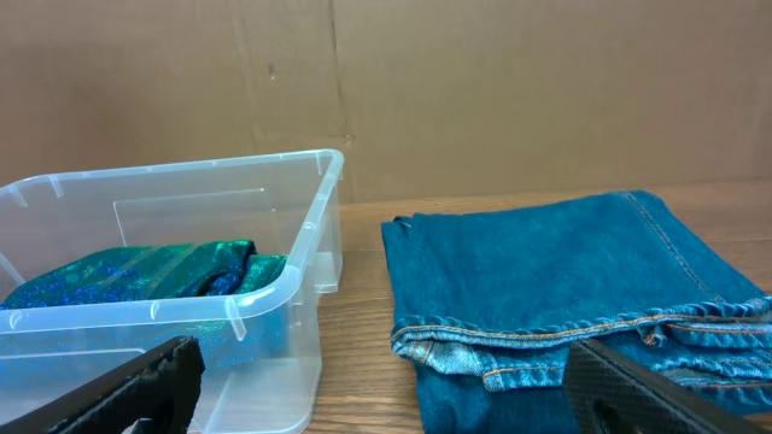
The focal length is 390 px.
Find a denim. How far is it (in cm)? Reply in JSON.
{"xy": [521, 281], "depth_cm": 33.6}
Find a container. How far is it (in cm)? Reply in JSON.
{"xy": [261, 198], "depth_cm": 46.4}
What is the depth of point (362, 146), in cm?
61.4
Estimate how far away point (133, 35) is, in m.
0.57
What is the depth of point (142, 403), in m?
0.07
